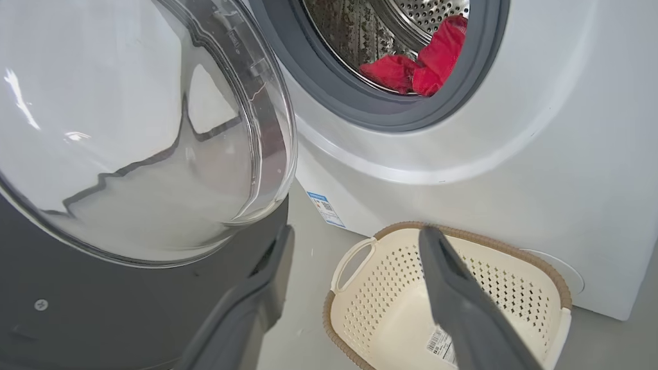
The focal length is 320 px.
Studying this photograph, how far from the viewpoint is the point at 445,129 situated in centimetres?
38.2

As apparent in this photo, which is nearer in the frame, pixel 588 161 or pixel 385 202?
pixel 588 161

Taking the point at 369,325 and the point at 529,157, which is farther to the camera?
the point at 369,325

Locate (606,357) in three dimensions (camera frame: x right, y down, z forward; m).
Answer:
(0.363, 0.226, 0.376)

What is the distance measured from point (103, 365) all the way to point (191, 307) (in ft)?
0.270

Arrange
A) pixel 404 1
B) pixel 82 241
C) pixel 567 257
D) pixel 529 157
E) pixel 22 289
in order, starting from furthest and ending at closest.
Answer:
pixel 404 1
pixel 567 257
pixel 529 157
pixel 82 241
pixel 22 289

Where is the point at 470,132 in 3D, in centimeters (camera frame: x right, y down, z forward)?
(16.6, -6.2, 35.9)

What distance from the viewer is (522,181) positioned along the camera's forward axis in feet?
1.106

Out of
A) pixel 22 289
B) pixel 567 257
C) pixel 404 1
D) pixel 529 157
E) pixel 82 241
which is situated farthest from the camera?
pixel 404 1

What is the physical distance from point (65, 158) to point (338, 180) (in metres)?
0.434

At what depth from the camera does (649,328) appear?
376 mm

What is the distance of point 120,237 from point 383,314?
1.433 ft

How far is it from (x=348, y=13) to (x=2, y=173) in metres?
0.572

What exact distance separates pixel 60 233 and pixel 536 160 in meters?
0.420

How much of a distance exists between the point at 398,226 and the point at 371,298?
0.132 m

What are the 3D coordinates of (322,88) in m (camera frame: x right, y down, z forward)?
(-0.010, -0.149, 0.485)

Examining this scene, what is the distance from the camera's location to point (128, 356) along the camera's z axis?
252 mm

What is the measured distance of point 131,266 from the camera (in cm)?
27.2

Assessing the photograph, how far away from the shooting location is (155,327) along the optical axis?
27.6 cm

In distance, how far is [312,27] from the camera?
49.8 centimetres

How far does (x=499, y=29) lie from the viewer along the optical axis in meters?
0.267

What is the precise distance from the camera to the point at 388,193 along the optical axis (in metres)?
0.529
